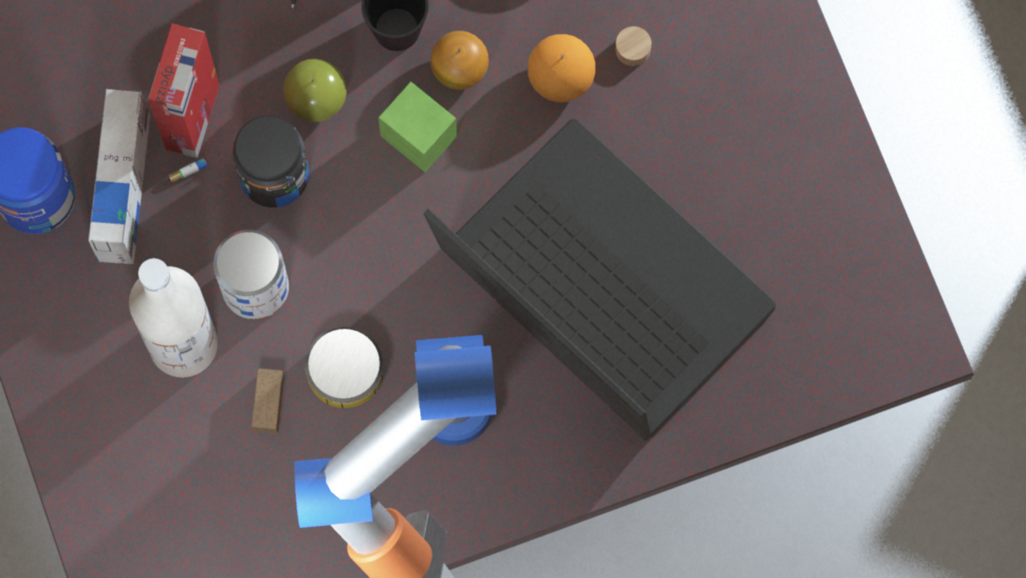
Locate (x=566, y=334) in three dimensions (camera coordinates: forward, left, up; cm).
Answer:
(333.9, -5.8, -5.0)

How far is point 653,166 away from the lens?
3.402m

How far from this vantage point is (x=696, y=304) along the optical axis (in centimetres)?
334.9

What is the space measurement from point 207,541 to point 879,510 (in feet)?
3.821

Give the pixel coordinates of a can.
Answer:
(251, 274)

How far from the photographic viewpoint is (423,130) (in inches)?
131.46

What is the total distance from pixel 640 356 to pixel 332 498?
0.597 m

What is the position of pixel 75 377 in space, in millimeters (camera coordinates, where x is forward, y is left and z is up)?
(3337, 480, -97)

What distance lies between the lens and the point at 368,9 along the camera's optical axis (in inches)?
133.47

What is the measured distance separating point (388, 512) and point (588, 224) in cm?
57.5

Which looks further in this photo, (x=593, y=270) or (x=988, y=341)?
(x=988, y=341)

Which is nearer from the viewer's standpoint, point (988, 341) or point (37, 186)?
point (37, 186)

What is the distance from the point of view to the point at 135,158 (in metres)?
3.325

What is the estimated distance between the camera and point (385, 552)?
113.62 inches

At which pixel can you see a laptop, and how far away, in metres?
(608,277), 3.357 metres

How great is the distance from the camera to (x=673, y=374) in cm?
332.8

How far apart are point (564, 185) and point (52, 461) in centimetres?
64.0

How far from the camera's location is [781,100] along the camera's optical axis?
11.228 feet
